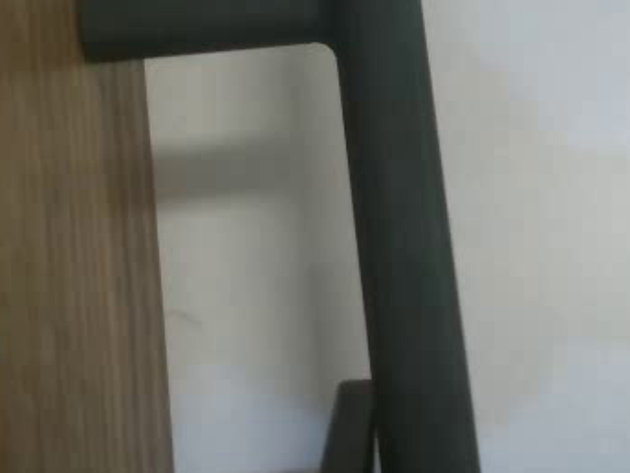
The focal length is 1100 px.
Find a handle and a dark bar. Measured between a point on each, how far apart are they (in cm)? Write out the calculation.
Handle: pixel (398, 182), depth: about 16.0 cm
Dark bar: pixel (174, 15), depth: about 16.7 cm
Offset in the image plane: about 4.2 cm
Depth offset = 16.7 - 16.0 = 0.7 cm
Straight-line distance = sqrt(offset in the image plane^2 + depth offset^2) = sqrt(4.2^2 + 0.7^2) = 4.3 cm
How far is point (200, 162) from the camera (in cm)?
24.9
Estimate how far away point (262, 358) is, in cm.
23.9
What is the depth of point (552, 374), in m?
0.241
